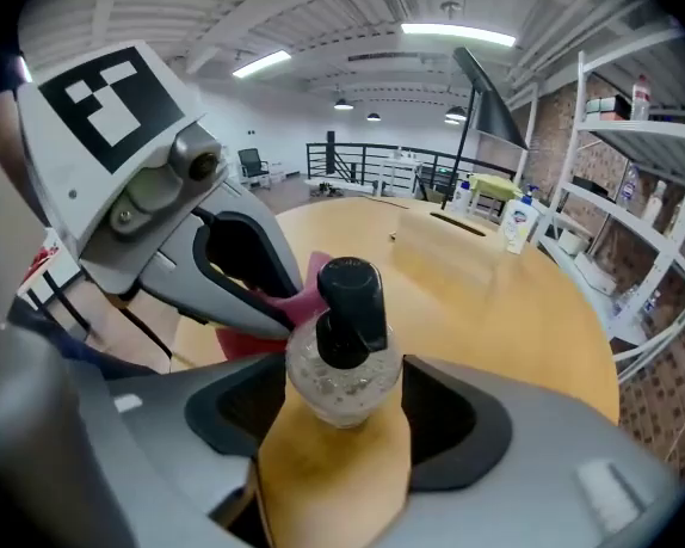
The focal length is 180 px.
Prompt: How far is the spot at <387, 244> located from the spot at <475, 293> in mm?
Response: 220 mm.

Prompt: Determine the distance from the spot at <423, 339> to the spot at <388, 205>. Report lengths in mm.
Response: 532 mm.

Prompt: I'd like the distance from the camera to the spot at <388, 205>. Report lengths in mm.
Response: 630 mm.

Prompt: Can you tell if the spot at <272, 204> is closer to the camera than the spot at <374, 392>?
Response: No.

